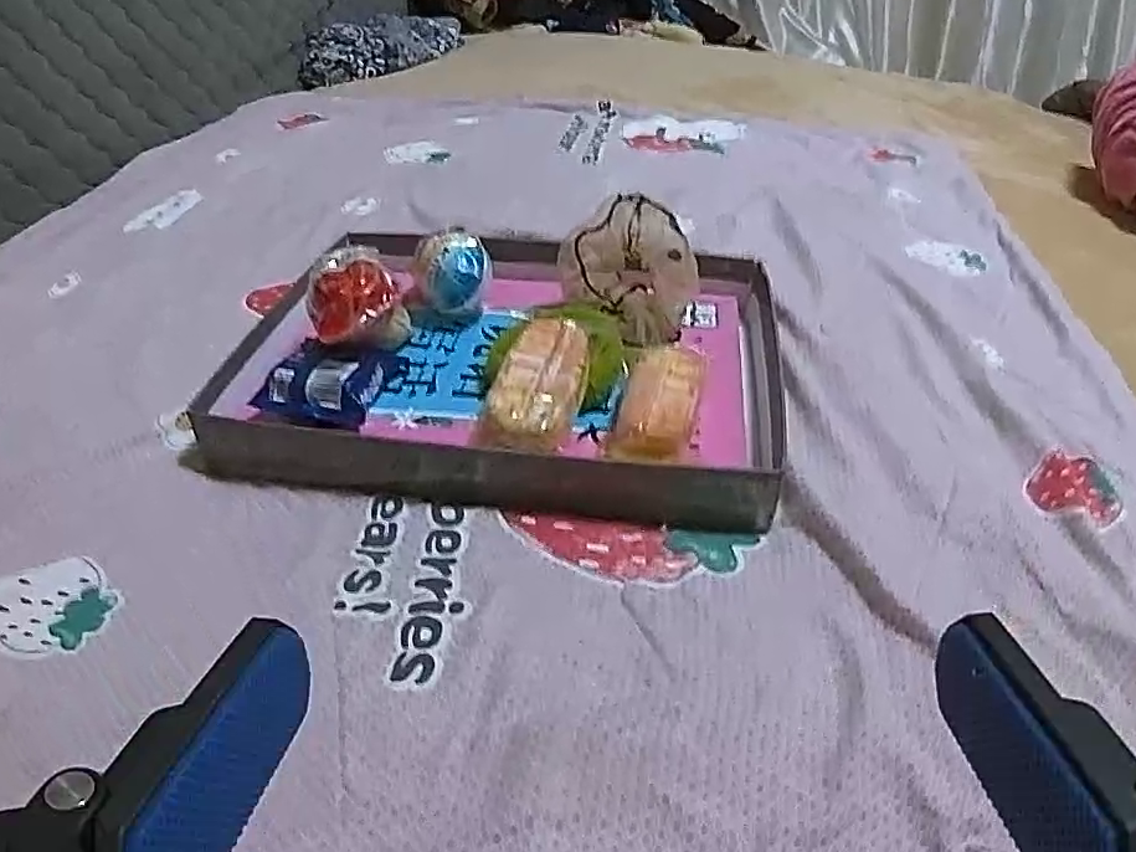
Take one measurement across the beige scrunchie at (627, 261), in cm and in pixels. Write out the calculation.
Real size ≈ 8.7 cm
Opposite edges: (580, 228), (691, 306)
Size in the image = √((691 - 580)² + (306 - 228)²) = 136 px
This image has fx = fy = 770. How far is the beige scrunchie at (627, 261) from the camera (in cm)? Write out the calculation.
Depth = focal length × real size / size in the image = 770 × 8.7 / 136 = 49.3 cm
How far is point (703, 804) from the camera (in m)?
0.223
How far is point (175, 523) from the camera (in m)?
0.323
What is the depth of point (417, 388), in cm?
42.9
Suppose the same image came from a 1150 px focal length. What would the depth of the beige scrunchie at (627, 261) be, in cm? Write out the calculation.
Depth = focal length × real size / size in the image = 1150 × 8.7 / 136 = 73.6 cm
